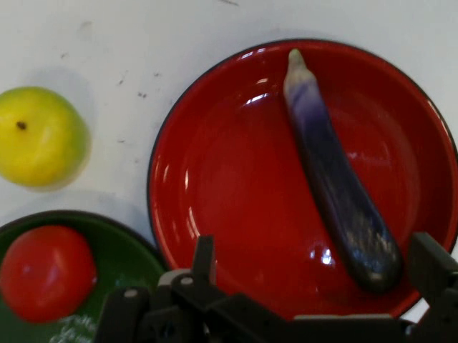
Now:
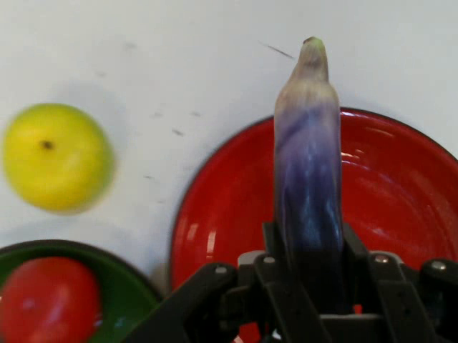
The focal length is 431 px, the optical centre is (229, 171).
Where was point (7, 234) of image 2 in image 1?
[2, 214]
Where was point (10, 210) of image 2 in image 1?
[0, 192]
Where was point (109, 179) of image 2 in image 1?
[83, 149]
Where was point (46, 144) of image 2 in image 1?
[20, 125]
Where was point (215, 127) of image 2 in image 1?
[176, 85]
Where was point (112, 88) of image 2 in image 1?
[73, 64]
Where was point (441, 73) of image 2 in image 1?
out of view
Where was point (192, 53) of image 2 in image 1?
[143, 17]
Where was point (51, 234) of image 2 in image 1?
[41, 208]
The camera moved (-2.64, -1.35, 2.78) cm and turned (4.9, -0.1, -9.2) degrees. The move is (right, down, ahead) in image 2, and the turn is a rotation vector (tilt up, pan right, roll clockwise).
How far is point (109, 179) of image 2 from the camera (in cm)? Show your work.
Same point in image 1: (83, 149)
Lens distortion: small
Corrected for the turn = (83, 149) rotated by (-4.9, 0.1, 9.2) degrees = (87, 163)
Shift in x = 87 - 109 = -22 px
Pixels from centre = 87 - 229 = -142 px
Depth = (focal length × move right - pixels from centre × move ahead) / shift = (431 × (-2.64) - (-142) × 2.78) / (-22) = (-1137.84 - (-394.76)) / (-22) = -743.08 / (-22) = 33.8 cm
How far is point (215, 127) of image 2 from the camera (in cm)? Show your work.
Same point in image 1: (176, 85)
Lens distortion: small
Corrected for the turn = (176, 85) rotated by (-4.9, 0.1, 9.2) degrees = (189, 115)
Shift in x = 189 - 215 = -26 px
Pixels from centre = 189 - 229 = -40 px
Depth = (focal length × move right - pixels from centre × move ahead) / shift = (431 × (-2.64) - (-40) × 2.78) / (-26) = (-1137.84 - (-111.2)) / (-26) = -1026.64 / (-26) = 39.5 cm
